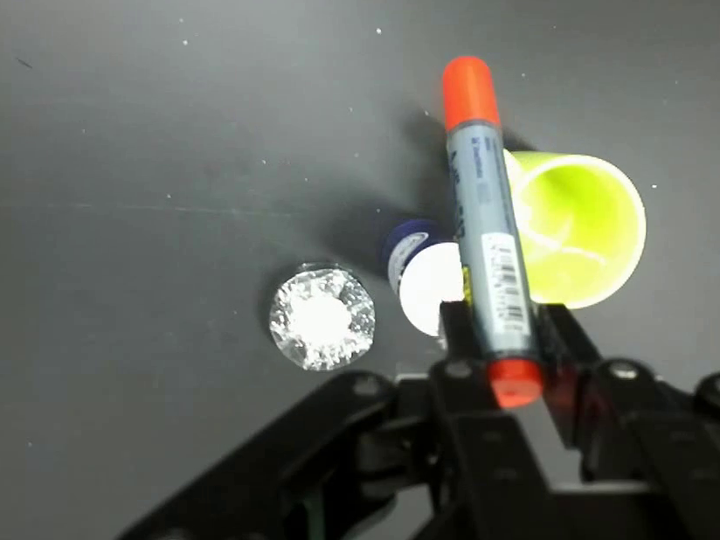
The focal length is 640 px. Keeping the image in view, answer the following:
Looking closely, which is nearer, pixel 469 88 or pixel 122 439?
pixel 469 88

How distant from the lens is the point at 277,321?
43.0 cm

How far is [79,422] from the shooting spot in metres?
0.457

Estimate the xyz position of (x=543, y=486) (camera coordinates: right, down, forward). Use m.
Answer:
(0.025, 0.030, 0.086)

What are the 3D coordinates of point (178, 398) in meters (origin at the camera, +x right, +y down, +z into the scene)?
(-0.127, 0.091, 0.459)

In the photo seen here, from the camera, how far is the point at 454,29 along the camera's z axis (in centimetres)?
41.7

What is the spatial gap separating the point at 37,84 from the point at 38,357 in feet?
0.587

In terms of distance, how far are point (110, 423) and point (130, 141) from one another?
0.645ft

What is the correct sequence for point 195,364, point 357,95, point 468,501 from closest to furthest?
point 468,501, point 357,95, point 195,364

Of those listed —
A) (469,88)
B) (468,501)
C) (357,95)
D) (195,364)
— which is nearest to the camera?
(468,501)

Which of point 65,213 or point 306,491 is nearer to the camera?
point 306,491

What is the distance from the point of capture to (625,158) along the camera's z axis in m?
0.445

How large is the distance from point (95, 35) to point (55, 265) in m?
0.149

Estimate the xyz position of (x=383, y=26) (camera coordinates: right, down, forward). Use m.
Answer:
(0.015, -0.157, 0.414)

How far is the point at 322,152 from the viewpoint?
428 mm

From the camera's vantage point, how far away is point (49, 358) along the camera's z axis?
445 mm

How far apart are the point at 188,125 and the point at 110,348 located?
161 millimetres

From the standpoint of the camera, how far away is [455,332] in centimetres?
14.8

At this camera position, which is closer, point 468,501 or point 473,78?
point 468,501

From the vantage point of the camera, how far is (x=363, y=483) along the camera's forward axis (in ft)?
0.394

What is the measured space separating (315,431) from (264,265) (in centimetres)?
34.1

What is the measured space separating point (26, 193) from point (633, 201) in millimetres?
371

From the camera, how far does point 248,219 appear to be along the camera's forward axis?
0.434 metres
